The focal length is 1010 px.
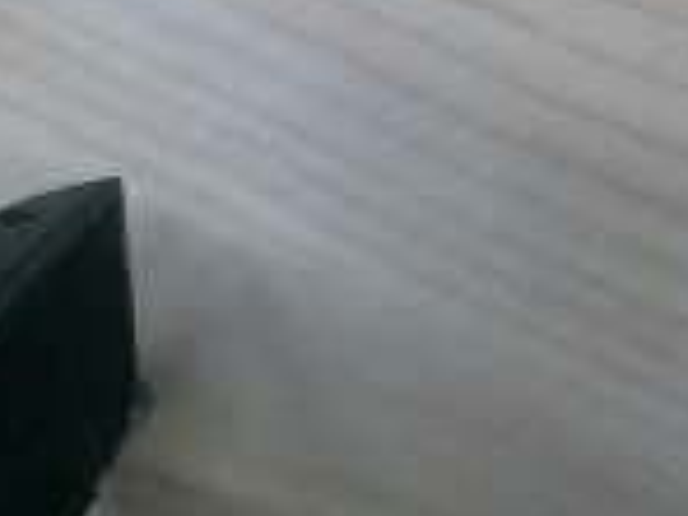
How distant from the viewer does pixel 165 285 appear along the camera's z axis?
11.1 cm

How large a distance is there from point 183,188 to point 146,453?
30 millimetres

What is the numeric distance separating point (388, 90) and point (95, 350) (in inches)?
1.96

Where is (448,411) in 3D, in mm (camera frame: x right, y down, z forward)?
(11, 15, 103)

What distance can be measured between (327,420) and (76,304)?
0.102 feet

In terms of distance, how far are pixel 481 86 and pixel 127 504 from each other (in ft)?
0.196

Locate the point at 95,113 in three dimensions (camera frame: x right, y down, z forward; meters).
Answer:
(-0.029, -0.017, 0.121)

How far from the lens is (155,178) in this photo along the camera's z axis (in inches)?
4.58

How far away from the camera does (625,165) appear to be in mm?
112

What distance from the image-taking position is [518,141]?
114 mm

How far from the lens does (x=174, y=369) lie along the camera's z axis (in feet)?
0.351

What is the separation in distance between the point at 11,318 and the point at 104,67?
0.057 metres

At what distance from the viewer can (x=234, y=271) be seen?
11.1cm

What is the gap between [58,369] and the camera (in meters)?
0.080

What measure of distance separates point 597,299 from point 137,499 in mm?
51

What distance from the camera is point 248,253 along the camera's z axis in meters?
0.112

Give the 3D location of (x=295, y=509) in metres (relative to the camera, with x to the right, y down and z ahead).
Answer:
(-0.004, 0.024, 0.100)

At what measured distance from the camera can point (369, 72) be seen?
120 millimetres
